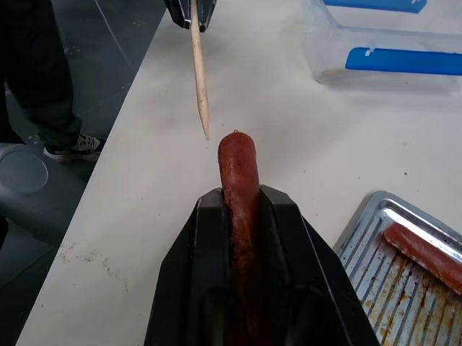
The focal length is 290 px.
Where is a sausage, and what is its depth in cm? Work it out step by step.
Position in the image: (424, 252)
Endpoints: (420, 265), (434, 246)
Size in pixels = sqrt((434 - 420)^2 + (265 - 246)^2) = 24 px
Actual size ≈ 1.5 cm
Distance from the camera = focal length * actual size / size in pixels = 290 * 1.5 / 24 = 18.1 cm
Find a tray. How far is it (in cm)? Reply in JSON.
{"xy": [411, 309], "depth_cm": 16.8}
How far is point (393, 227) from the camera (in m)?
0.187
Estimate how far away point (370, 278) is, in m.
0.177
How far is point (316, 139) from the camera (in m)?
0.250
